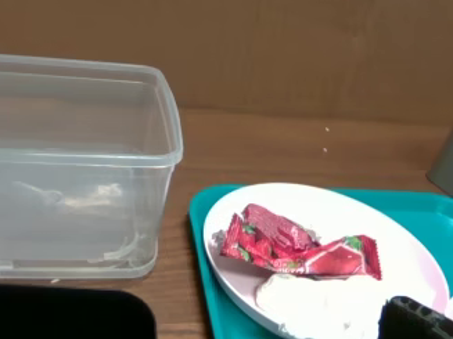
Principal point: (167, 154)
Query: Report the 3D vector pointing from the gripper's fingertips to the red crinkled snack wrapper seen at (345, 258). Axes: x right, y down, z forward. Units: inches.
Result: (5.3, 1.7, 9.5)
